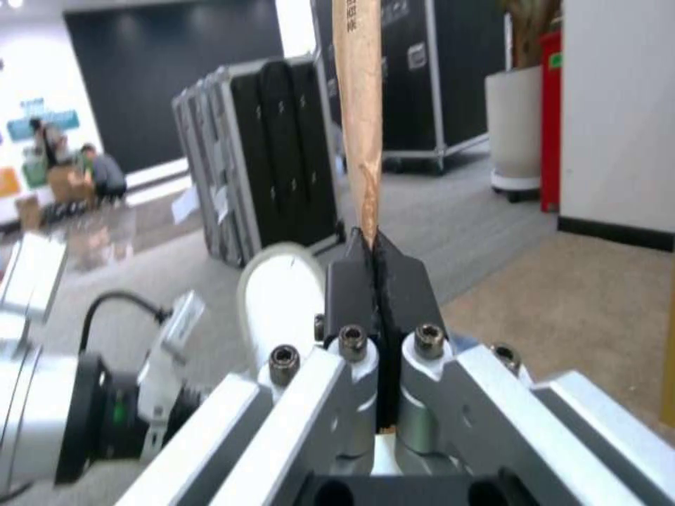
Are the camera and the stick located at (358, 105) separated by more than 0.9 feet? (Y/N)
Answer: N
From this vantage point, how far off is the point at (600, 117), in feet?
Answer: 3.8 feet, roughly.
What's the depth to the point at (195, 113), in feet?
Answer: That's 5.8 feet.
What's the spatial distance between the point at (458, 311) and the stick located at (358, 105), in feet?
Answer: Close to 3.5 feet.
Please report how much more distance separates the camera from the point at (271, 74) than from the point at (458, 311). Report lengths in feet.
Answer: Approximately 1.2 feet.
